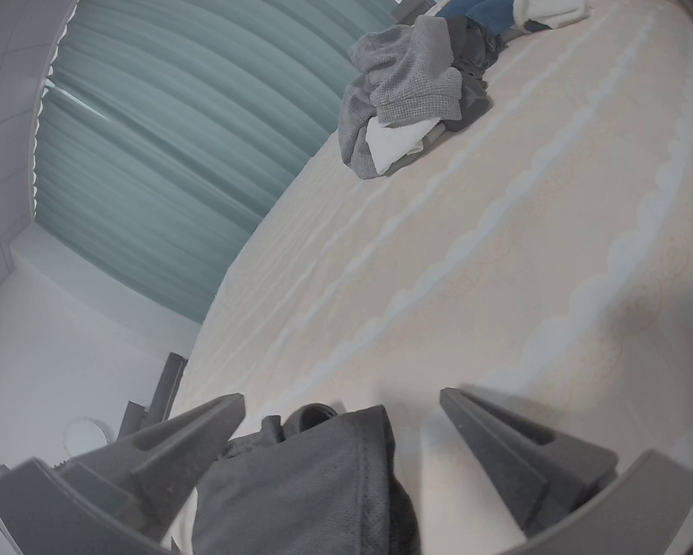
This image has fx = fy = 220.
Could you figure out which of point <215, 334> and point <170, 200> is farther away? point <170, 200>
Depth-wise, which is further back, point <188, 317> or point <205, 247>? point <188, 317>
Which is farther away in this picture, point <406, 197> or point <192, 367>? point <192, 367>
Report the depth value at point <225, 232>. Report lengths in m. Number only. 1.61
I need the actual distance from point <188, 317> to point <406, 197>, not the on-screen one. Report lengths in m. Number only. 2.77
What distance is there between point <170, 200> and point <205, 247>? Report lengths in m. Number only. 0.48
